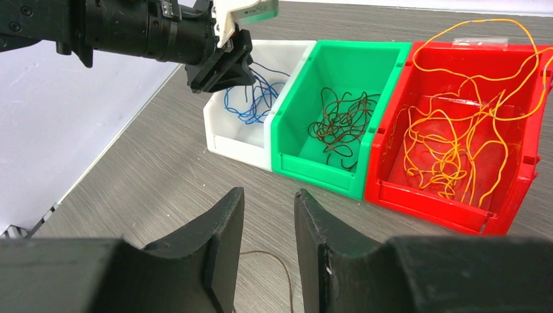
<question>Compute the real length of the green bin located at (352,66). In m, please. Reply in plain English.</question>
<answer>At its longest, the green bin located at (352,66) measures roughly 0.184m.</answer>
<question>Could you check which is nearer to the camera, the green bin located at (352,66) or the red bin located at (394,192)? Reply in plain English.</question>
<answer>Looking at the green bin located at (352,66) and the red bin located at (394,192), the camera sits closer to the red bin.</answer>
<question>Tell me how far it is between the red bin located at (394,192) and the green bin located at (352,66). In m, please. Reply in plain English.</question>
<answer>The distance of the red bin located at (394,192) from the green bin located at (352,66) is about 0.186m.</answer>
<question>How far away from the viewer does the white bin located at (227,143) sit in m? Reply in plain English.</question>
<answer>From the look of it, the white bin located at (227,143) is 0.402m from the camera.</answer>
